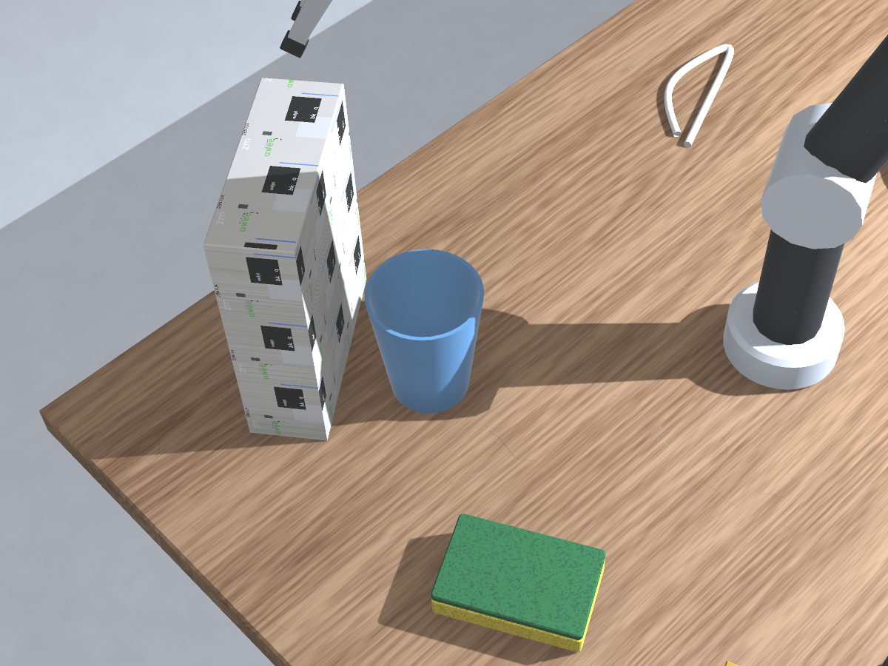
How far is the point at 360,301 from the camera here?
110.4 centimetres

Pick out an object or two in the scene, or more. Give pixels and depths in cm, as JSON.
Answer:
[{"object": "cup", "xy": [426, 310], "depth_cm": 104.1}]

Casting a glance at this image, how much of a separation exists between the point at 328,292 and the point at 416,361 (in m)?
0.079

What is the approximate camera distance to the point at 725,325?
1.059 metres

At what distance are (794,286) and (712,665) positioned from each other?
270mm

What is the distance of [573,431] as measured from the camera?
102.4 cm

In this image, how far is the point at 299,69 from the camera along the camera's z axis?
246.1 cm

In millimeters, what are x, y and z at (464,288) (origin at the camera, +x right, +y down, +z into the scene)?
(15, -33, 1008)

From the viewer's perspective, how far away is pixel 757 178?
1182mm

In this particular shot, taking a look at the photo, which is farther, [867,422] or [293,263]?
[867,422]

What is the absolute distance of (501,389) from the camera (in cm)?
105.1

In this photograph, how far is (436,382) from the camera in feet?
3.286

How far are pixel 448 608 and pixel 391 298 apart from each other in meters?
0.234

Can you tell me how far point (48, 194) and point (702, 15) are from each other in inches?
52.00

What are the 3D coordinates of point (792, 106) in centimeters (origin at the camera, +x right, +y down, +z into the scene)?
(31.2, -20.2, 123.6)

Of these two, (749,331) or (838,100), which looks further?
(749,331)

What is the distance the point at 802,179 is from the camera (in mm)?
884

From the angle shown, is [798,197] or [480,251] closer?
[798,197]
